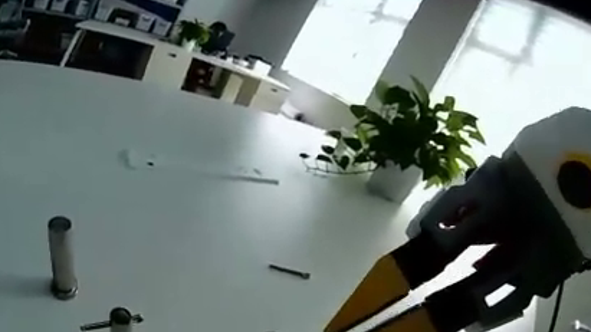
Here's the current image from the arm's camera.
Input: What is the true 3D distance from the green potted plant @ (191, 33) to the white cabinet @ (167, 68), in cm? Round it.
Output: Roughly 65 cm.
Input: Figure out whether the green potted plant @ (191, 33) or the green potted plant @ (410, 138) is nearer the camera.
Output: The green potted plant @ (410, 138) is in front.
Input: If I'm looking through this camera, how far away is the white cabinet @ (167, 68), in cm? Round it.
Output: It's roughly 225 cm from the lens.
